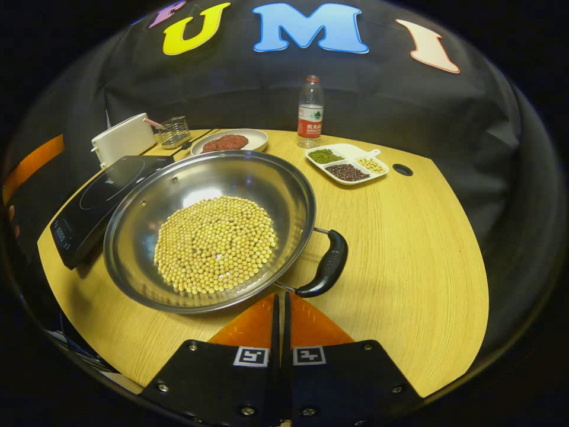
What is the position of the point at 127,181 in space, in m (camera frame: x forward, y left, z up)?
(0.280, 0.316, 0.076)

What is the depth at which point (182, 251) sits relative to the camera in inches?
8.44

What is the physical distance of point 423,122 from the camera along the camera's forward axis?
37.8cm

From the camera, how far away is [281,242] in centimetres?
21.9

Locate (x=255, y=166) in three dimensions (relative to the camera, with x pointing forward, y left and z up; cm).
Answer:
(27.6, 4.4, 8.0)

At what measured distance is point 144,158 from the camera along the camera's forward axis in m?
0.35

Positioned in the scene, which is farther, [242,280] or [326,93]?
[326,93]

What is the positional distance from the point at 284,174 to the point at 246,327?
0.684ft

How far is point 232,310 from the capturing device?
171mm

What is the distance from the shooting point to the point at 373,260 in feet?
0.72

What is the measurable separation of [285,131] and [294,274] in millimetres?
514

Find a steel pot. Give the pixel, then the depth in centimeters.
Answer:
[285,196], 24.7 centimeters

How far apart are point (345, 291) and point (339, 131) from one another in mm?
511

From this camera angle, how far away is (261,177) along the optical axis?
0.27 m

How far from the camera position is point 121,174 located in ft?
1.00

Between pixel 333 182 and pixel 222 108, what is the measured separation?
1.668 feet

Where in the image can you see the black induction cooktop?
(95,198)

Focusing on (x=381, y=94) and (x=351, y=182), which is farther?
(x=381, y=94)

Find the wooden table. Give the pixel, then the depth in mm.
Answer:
[409, 255], 220 mm

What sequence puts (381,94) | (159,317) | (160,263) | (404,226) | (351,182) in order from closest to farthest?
(159,317)
(160,263)
(404,226)
(351,182)
(381,94)
